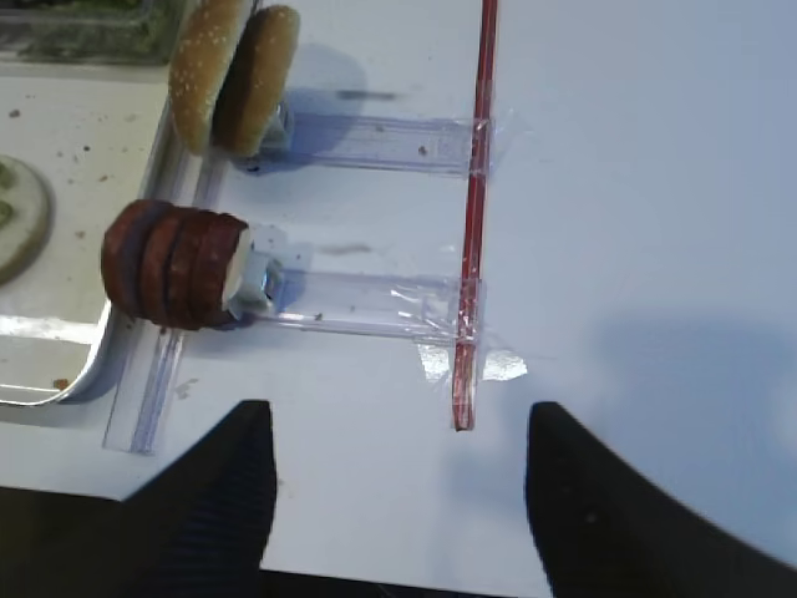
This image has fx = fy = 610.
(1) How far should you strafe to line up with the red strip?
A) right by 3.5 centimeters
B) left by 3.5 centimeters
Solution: A
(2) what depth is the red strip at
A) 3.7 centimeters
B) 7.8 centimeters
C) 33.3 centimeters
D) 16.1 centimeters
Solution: C
